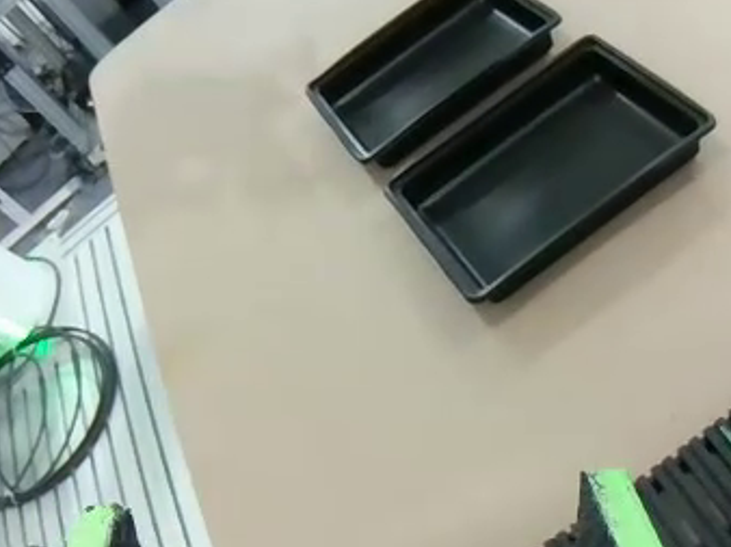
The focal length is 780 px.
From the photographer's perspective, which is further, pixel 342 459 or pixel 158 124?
pixel 158 124

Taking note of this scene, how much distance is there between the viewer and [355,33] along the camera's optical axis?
0.736 metres

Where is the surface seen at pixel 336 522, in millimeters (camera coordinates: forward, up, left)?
(451, -147, 18)

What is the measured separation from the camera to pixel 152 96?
34.38 inches

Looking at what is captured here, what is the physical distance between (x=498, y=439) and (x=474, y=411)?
0.98 inches

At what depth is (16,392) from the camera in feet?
3.060

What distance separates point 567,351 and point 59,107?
2.256 meters

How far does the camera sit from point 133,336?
2.872 ft

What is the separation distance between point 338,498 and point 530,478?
0.120 metres

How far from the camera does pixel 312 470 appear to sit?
1.577 ft

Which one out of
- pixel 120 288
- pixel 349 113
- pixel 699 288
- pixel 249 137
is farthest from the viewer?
pixel 120 288

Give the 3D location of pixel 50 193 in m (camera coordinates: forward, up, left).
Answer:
(2.728, 0.299, 1.158)

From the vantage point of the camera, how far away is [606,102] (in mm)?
527

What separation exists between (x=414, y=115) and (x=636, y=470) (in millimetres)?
344

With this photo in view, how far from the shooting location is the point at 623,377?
0.414 metres

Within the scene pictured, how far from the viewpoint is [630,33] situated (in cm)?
55.8

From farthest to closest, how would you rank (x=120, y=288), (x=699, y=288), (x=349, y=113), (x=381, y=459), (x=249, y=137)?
(x=120, y=288) → (x=249, y=137) → (x=349, y=113) → (x=381, y=459) → (x=699, y=288)

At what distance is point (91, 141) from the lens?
2.484m

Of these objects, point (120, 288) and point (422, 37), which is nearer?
point (422, 37)

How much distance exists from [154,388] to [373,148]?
1.228 ft

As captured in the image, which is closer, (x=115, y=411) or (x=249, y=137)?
(x=249, y=137)

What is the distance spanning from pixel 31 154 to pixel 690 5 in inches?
116.85

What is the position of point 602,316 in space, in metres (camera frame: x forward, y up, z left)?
(0.440, -0.025, -0.137)
